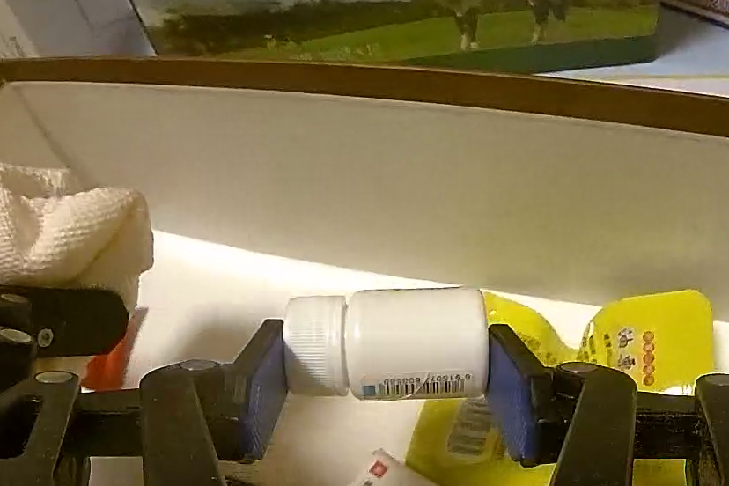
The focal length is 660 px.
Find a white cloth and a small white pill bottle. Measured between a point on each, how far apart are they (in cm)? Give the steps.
White cloth: at (9, 224), depth ≈ 14.8 cm
Small white pill bottle: at (371, 343), depth ≈ 13.0 cm
Difference in the image plane ≈ 9.5 cm
Depth difference = 14.8 - 13.0 = 1.8 cm
Straight-line distance = √(difference in the image plane² + depth difference²) = √(9.5² + 1.8²) = 9.7 cm
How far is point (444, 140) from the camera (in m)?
0.205
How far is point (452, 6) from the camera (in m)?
0.317
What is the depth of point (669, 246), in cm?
20.9
